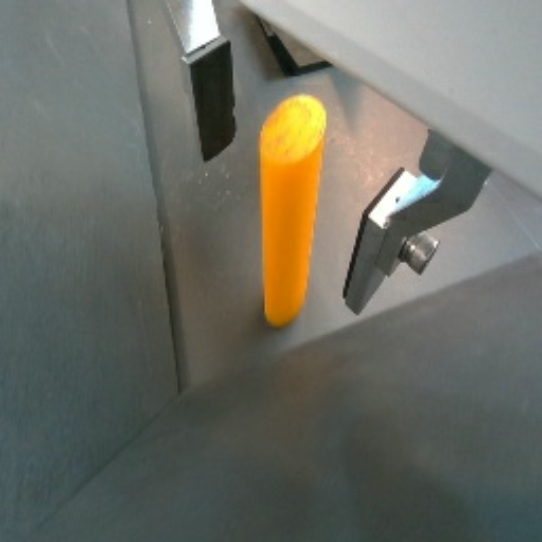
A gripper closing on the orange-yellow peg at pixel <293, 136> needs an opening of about 0.9 in.
